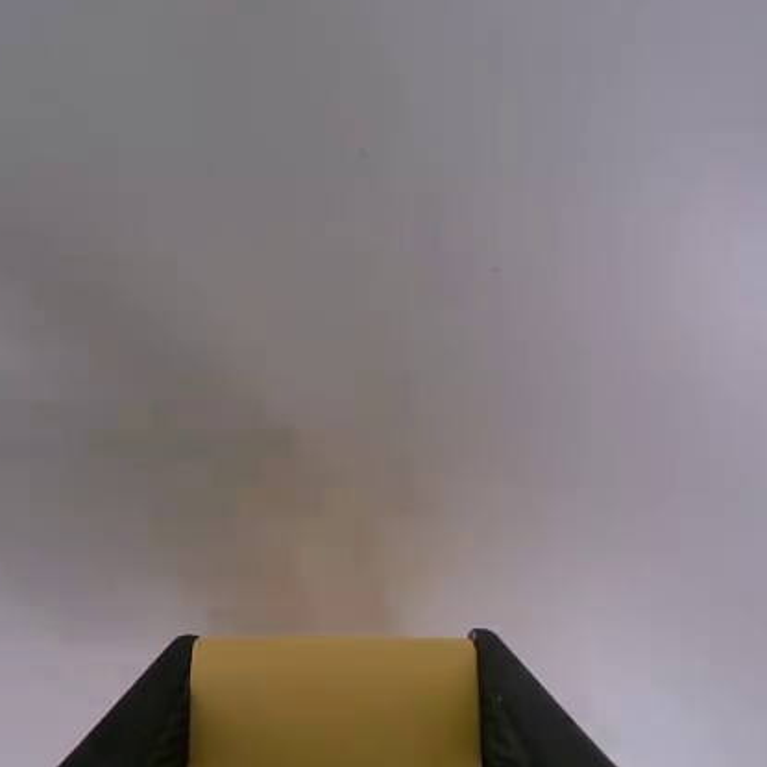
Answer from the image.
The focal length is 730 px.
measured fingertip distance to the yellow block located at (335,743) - 1.5 cm
